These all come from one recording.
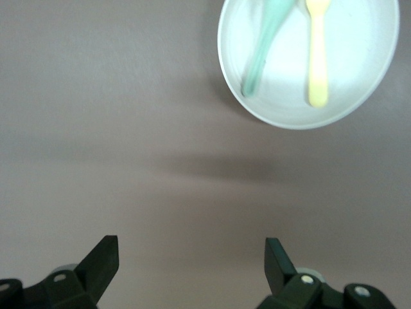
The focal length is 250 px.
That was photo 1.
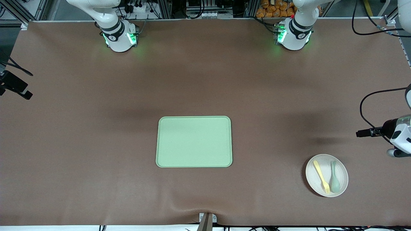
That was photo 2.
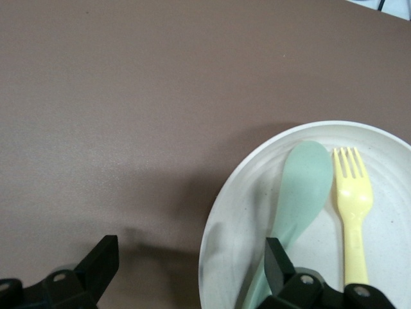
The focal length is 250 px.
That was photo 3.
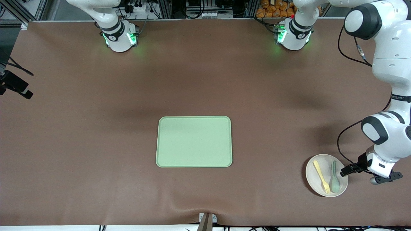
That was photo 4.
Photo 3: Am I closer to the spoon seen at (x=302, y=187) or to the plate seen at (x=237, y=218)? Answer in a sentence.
It's the plate.

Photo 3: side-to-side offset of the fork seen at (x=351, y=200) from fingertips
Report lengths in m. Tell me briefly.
Something like 0.117m to the right.

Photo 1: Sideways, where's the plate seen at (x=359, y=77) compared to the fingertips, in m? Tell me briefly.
For the plate seen at (x=359, y=77): 0.198m to the right.

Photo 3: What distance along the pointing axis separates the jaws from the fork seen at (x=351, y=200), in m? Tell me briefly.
0.021m forward.

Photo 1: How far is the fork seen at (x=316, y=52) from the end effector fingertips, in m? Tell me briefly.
My estimate: 0.270m.

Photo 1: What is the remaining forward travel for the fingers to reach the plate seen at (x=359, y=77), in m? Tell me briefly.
About 0.154m, forward only.

